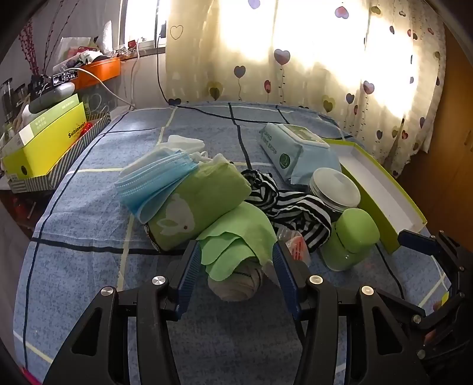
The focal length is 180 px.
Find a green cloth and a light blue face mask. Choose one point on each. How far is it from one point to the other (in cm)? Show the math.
Green cloth: at (214, 189), depth ≈ 17.0 cm
Light blue face mask: at (143, 190), depth ≈ 14.8 cm
Difference in the image plane ≈ 6.2 cm
Depth difference = 17.0 − 14.8 = 2.2 cm
Distance = √(difference in the image plane² + depth difference²) = √(6.2² + 2.2²) = 6.6 cm
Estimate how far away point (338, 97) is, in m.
0.565
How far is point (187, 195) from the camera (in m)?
0.174
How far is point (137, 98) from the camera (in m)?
0.573
